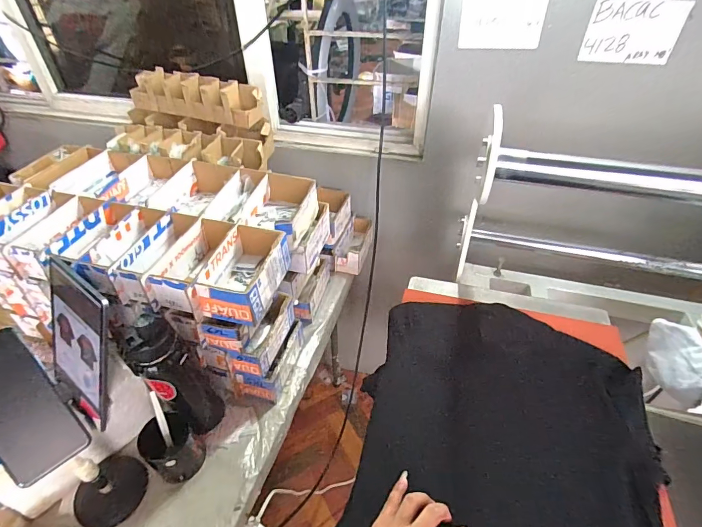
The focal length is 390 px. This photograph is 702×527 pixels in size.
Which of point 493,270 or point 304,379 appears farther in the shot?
point 493,270

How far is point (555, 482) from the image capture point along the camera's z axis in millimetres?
534

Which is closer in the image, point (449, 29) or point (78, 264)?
point (78, 264)

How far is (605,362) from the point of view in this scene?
2.121ft

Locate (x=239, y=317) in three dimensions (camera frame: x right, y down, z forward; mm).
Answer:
(-171, 83, 595)

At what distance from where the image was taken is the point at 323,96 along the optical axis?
1.15 metres

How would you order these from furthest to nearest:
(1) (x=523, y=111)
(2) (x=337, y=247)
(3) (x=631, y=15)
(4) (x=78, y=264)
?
(2) (x=337, y=247), (1) (x=523, y=111), (3) (x=631, y=15), (4) (x=78, y=264)

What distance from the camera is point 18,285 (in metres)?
0.72

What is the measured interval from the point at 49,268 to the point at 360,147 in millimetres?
730

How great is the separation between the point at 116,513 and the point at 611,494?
29.09 inches

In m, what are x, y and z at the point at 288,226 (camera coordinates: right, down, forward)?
(-0.113, -0.067, 0.705)

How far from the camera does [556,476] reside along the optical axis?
0.54 metres

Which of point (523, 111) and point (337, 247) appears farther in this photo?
point (337, 247)

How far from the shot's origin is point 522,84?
2.706 feet

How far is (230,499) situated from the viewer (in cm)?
63.6

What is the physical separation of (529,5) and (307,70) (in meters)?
0.57

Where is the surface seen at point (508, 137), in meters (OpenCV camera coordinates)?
(0.362, -0.290, 0.895)

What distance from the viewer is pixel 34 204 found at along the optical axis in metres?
0.74

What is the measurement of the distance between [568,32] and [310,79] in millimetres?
635

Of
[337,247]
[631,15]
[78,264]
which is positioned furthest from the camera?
[337,247]

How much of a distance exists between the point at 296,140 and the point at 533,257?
0.75 meters

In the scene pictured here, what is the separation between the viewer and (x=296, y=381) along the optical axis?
31.92 inches

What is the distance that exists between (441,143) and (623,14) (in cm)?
40.1
